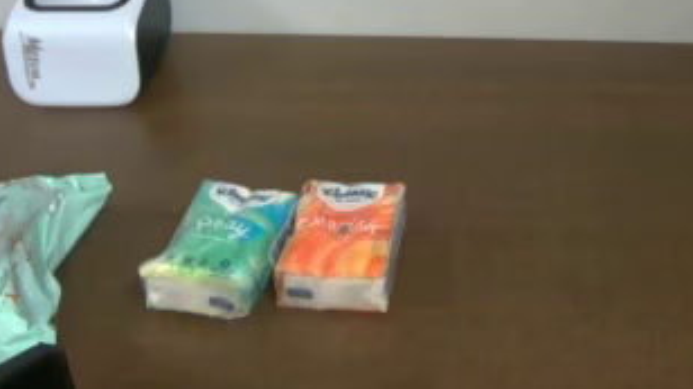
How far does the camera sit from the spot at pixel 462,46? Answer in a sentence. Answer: From the lens, the spot at pixel 462,46 is about 605 millimetres away.
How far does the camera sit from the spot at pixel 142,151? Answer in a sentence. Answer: From the lens, the spot at pixel 142,151 is about 488 millimetres away.
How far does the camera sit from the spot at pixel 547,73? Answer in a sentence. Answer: From the lens, the spot at pixel 547,73 is about 559 millimetres away.
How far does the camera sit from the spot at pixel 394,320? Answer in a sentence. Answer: From the lens, the spot at pixel 394,320 is about 349 millimetres away.
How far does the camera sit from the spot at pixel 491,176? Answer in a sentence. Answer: From the lens, the spot at pixel 491,176 is about 442 millimetres away.
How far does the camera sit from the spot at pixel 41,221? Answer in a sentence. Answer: From the lens, the spot at pixel 41,221 is about 372 millimetres away.
